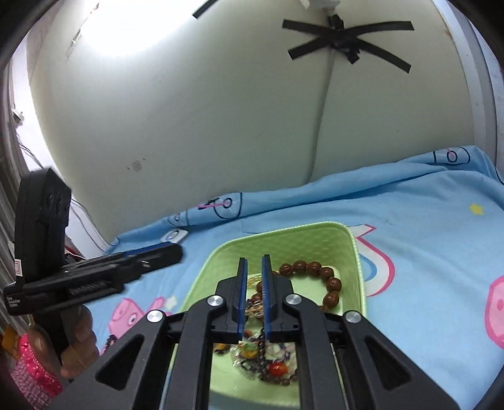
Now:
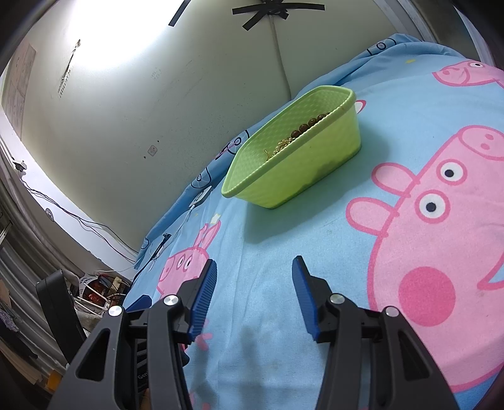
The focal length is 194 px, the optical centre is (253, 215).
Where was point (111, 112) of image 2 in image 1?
[104, 104]
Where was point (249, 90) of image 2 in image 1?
[262, 145]
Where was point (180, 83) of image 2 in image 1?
[181, 103]
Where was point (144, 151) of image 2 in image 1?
[128, 162]
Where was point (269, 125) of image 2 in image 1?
[259, 239]
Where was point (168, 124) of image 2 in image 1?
[158, 146]
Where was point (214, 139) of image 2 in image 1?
[203, 185]
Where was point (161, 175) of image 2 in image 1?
[141, 194]
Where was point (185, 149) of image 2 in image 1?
[170, 181]
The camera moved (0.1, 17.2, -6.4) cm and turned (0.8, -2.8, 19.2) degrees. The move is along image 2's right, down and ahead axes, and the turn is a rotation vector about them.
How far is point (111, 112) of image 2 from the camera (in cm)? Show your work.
In image 1: (104, 104)
Lens distortion: too large to triangulate
Depth ≈ 40.2 cm
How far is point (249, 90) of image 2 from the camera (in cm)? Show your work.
In image 1: (262, 145)
Lens distortion: too large to triangulate
Depth ≈ 38.3 cm
